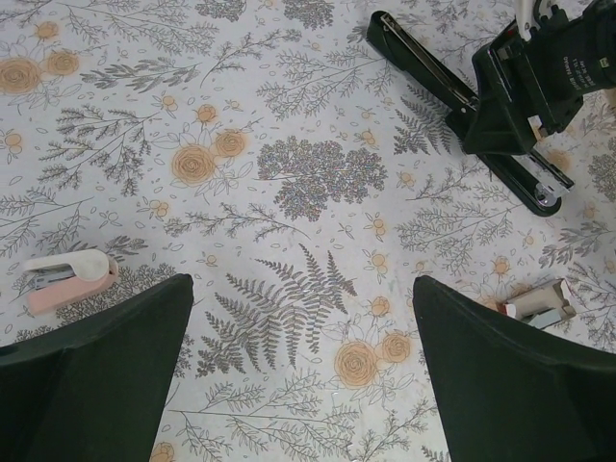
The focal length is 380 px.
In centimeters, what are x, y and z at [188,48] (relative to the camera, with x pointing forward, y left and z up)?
(38.3, 12.6, 19.3)

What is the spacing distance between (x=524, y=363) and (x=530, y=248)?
37.4cm

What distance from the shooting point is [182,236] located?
336 millimetres

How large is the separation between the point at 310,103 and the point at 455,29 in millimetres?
219

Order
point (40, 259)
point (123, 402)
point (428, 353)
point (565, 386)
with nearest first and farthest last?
point (565, 386), point (123, 402), point (428, 353), point (40, 259)

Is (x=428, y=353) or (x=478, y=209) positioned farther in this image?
(x=478, y=209)

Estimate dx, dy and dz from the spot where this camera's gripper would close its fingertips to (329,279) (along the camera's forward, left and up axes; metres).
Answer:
(0.200, -0.022, -0.022)

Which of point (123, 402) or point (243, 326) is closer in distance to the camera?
point (123, 402)

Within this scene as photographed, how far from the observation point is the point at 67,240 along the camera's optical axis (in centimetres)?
31.8

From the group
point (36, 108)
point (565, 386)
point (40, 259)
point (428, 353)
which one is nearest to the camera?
point (565, 386)

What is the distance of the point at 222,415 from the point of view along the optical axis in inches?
12.06

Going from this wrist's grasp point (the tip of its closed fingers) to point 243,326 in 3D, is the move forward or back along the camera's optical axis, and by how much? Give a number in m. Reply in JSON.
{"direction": "forward", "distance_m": 0.177}

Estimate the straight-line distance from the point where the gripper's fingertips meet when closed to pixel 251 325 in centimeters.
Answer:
19.4

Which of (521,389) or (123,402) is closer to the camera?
(521,389)

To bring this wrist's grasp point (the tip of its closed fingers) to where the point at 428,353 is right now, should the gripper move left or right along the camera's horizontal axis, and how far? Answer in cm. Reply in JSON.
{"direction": "right", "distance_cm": 4.6}

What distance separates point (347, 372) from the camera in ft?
1.089

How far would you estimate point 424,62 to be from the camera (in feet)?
1.298

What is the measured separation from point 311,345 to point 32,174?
289 millimetres

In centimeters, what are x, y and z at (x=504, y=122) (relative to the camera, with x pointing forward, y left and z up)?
(33.9, -17.8, 10.4)

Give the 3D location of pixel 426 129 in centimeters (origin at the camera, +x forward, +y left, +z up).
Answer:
(40.8, -12.8, 11.7)

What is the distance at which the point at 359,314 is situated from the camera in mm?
346

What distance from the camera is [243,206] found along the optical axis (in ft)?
1.155

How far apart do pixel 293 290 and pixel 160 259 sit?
0.120 m

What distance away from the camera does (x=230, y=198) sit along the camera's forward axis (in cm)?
35.2

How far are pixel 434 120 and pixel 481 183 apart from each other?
0.086 meters

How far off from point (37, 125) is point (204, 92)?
0.154 metres

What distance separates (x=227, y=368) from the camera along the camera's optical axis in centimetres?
31.6
